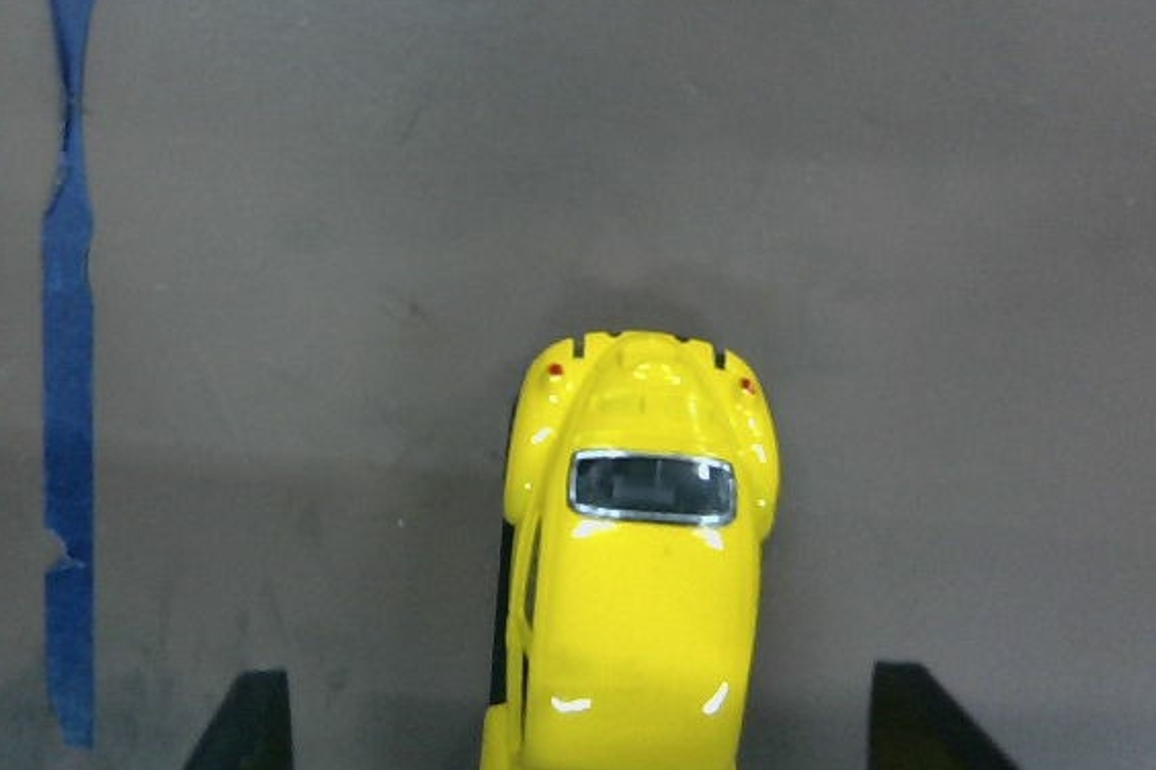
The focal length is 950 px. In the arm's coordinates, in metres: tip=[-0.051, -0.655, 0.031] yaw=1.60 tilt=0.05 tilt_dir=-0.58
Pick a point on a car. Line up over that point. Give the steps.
Car: at (644, 441)
Going straight down, the gripper lands at: (576, 697)
Gap right in the image ≈ 0.010 m
Gap up in the image ≈ 0.048 m
Image right, in the arm's axes = (cos(yaw), sin(yaw)) = (cos(1.60), sin(1.60)) = (-0.029, 1.000)
Image up, in the arm's axes = (-sin(yaw), cos(yaw)) = (-1.000, -0.029)
Move = gap right · image right + gap up · image up = 0.010 · (-0.029, 1.000) + 0.048 · (-1.000, -0.029) = (-0.048, 0.009) m
Target = tip + move = (-0.051, -0.655) + (-0.048, 0.009) = (-0.099, -0.646) m
Length of the move = √((-0.048)² + 0.009²) = 0.049 m
Lined up before moving (within 0.02 m)? 0.049 ≥ 0.02, so no
